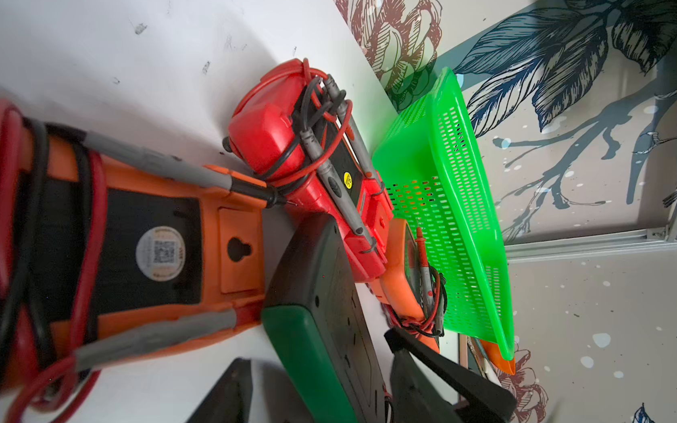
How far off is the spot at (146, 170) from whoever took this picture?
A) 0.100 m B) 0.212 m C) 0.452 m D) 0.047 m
A) 0.100 m
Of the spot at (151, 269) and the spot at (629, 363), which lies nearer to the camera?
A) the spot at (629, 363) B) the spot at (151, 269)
B) the spot at (151, 269)
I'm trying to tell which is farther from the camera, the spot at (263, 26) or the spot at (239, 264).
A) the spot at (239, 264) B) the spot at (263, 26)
B) the spot at (263, 26)
